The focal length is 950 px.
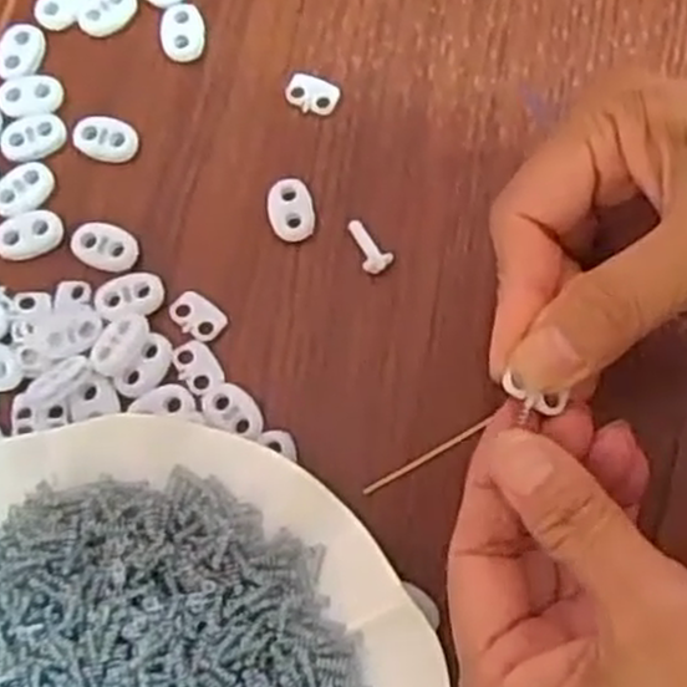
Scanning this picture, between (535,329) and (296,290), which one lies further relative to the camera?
(296,290)

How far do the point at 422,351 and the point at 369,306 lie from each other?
0.079ft

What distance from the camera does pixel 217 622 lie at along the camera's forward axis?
11.36 inches

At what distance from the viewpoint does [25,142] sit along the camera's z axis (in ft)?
1.146

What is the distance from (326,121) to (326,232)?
0.043 metres

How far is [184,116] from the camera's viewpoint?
351 mm

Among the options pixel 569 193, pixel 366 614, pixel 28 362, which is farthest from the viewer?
pixel 28 362

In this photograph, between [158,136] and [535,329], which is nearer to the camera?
[535,329]

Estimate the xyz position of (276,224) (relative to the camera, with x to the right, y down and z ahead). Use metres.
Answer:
(-0.022, -0.042, 0.335)

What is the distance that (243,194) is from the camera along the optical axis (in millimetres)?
340

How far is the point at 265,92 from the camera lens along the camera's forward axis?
0.351 meters

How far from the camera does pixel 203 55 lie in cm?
35.5

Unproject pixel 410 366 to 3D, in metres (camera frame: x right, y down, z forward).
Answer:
(0.023, 0.007, 0.323)

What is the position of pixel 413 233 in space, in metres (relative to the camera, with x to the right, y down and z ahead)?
(0.025, -0.039, 0.331)

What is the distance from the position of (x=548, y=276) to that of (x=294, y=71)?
0.489 feet

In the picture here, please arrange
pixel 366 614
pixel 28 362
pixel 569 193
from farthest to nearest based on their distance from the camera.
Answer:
pixel 28 362, pixel 366 614, pixel 569 193

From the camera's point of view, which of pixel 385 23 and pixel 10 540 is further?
pixel 385 23

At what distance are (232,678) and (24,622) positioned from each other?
0.061 metres

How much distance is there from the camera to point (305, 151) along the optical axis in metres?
0.343

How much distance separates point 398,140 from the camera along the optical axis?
0.342 m

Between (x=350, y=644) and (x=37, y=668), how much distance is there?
0.088 meters

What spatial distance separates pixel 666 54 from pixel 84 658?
28.2cm

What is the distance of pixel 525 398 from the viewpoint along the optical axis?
249 millimetres
